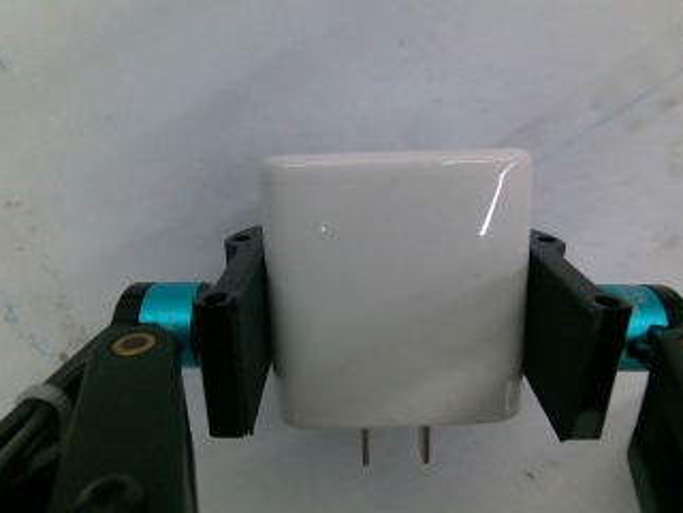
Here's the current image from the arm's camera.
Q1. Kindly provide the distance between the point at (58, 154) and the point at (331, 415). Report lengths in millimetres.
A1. Approximately 91 millimetres.

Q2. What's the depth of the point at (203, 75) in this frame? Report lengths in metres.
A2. Roughly 0.112 metres.

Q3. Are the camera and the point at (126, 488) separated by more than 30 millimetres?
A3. Yes.

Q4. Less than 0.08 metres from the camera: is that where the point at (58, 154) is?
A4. No.

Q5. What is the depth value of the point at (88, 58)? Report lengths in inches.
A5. Roughly 4.4 inches from the viewpoint.

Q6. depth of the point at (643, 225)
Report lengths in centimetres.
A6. Somewhere near 12.0 centimetres.

